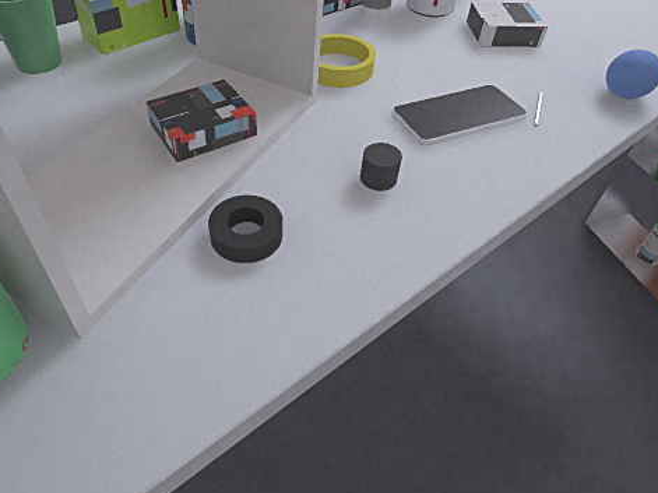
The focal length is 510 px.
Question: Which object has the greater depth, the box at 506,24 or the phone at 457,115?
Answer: the box

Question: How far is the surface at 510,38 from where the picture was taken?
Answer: 70.2 cm

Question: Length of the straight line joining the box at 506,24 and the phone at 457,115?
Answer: 21.1 cm

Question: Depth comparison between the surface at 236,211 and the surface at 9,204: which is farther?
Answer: the surface at 236,211

